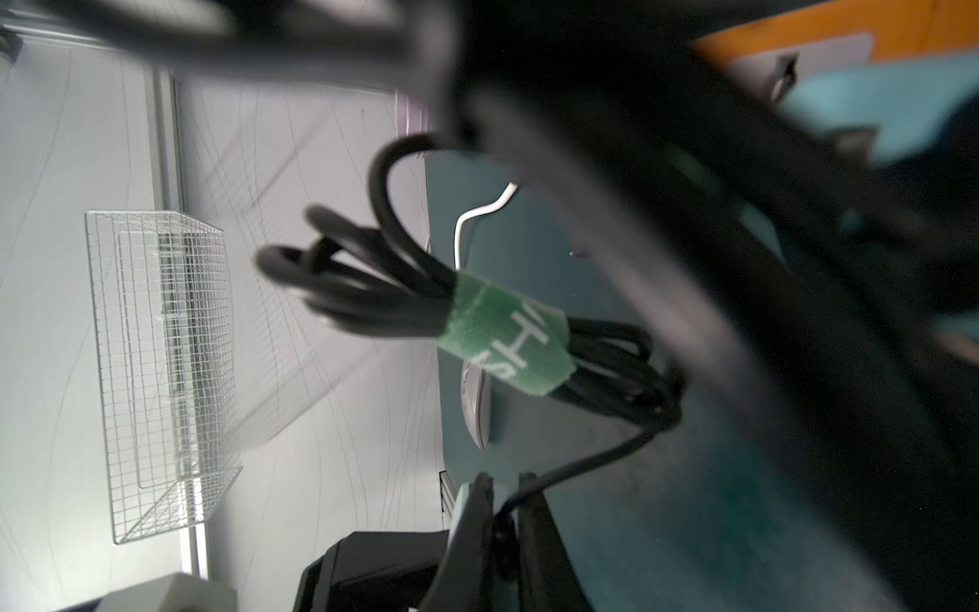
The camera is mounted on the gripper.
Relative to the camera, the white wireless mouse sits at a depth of 0.379 metres.
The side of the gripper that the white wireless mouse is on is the left.
